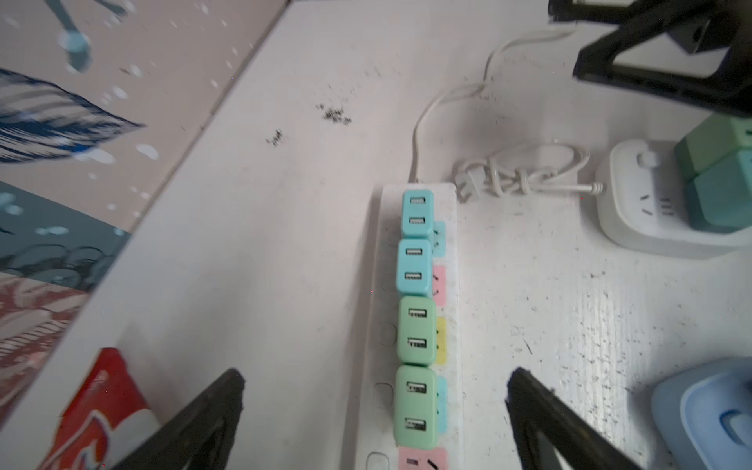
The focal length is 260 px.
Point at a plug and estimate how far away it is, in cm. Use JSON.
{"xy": [416, 322], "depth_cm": 18.1}
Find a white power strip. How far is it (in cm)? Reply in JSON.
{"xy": [380, 454], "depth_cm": 19.0}
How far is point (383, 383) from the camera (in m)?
0.21
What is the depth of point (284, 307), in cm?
28.2
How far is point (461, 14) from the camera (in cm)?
42.9
